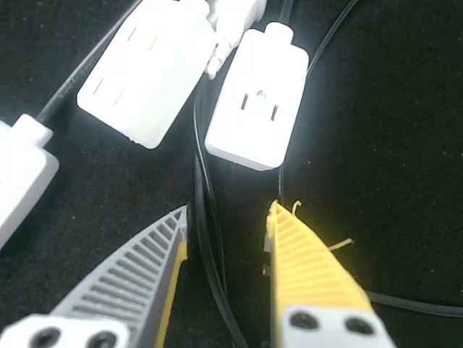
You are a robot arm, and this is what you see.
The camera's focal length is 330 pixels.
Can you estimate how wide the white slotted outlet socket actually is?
~1.2 inches

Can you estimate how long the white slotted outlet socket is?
~2.3 inches

